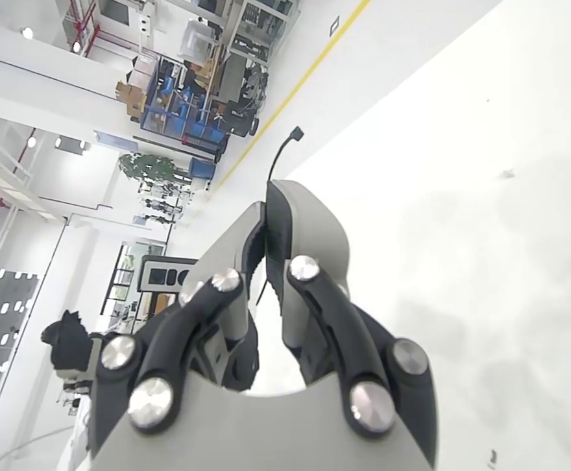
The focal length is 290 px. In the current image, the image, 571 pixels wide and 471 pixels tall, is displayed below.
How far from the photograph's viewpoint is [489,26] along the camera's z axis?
0.281m

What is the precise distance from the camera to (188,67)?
12.450 ft

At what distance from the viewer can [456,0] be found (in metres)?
1.170

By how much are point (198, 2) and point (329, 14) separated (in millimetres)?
2355

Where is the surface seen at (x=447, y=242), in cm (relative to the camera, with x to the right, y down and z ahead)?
(15.0, 0.4, 28.6)

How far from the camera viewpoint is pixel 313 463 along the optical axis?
0.189 feet

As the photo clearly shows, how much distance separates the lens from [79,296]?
6.028m

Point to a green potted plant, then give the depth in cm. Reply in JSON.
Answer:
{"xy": [146, 165], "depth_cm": 504.7}

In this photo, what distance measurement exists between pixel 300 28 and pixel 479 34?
3303 millimetres

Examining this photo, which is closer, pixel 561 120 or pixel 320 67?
pixel 561 120

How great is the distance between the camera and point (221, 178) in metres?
4.605

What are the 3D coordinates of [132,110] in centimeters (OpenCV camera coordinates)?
(-247.6, -202.4, 424.4)

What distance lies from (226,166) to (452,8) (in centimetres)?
373.5

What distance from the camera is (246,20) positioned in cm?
348.7

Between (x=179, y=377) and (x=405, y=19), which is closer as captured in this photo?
(x=179, y=377)

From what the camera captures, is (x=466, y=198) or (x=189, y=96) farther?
(x=189, y=96)

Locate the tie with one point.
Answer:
(296, 134)

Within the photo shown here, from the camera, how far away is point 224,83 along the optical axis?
363.8 centimetres

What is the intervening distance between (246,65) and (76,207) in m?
5.149
